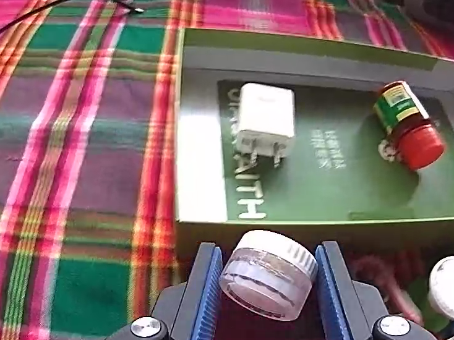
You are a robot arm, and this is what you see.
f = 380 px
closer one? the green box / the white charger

green box

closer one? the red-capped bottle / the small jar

small jar

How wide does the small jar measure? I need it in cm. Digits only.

2.6

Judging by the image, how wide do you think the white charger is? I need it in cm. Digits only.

3.3

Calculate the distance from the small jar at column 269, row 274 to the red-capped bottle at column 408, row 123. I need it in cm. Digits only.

17.4

